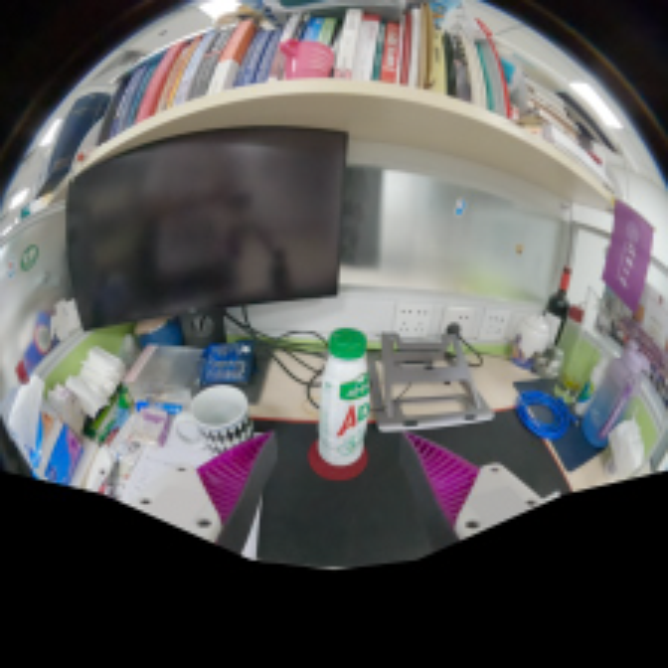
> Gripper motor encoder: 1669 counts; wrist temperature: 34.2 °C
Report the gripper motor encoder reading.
1669 counts
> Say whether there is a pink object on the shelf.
Yes
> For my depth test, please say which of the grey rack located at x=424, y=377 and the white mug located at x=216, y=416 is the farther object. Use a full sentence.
In this photo, of the grey rack located at x=424, y=377 and the white mug located at x=216, y=416, the more distant one is the grey rack.
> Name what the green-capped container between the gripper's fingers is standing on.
A red round mat
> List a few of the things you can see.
Books, monitor, mug, laptop stand, power sockets
